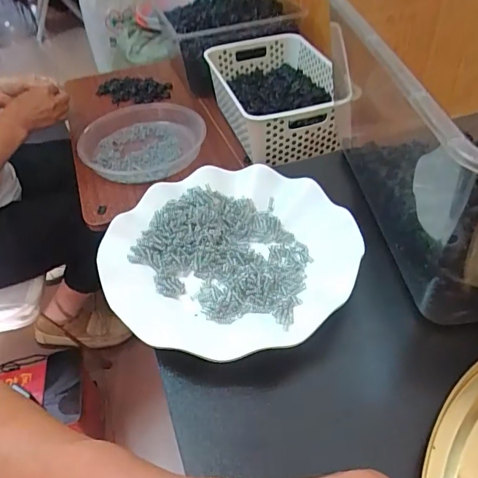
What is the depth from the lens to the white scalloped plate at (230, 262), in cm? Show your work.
Edges: (96, 262), (361, 262)
Real span parallel to the image plane ≈ 20.2 cm
Span in pixels = 361 - 96 = 265 px
Focal length ≈ 440 px
Depth = focal length * real span / span in pixels = 440 * 20.2 / 265 = 33.5 cm
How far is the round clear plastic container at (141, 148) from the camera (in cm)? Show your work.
Edges: (76, 149), (206, 132)
Real span parallel to the image plane ≈ 25.3 cm
Span in pixels = sqrt((206 - 76)^2 + (149 - 132)^2) = 131 px
Depth = focal length * real span / span in pixels = 440 * 25.3 / 131 = 85.0 cm
